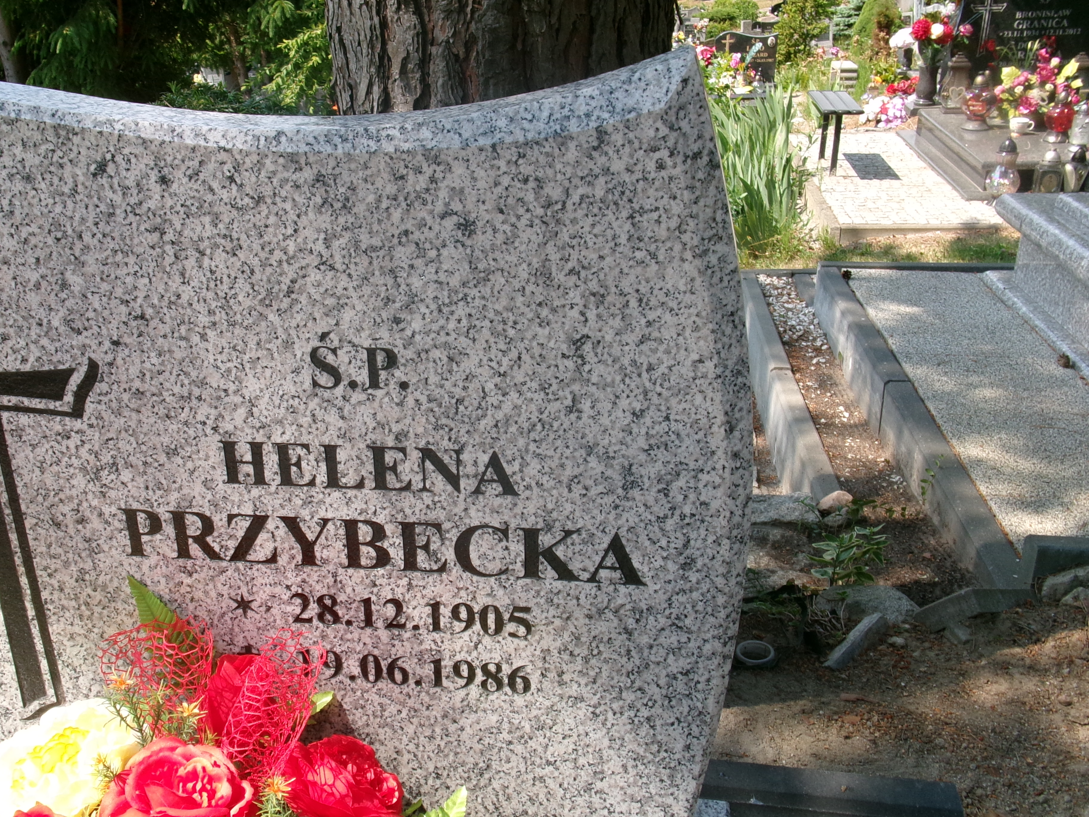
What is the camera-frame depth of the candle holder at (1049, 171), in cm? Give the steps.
Edge pixels: (1052, 143), (1046, 192)
Actual span parallel to the image plane ≈ 24.3 cm
Apparent span = sqrt((1052 - 1046)^2 + (192 - 143)^2) = 49 px
Focal length ≈ 1120 px
Distance from the camera = focal length * actual span / apparent span = 1120 * 24.3 / 49 = 555.4 cm
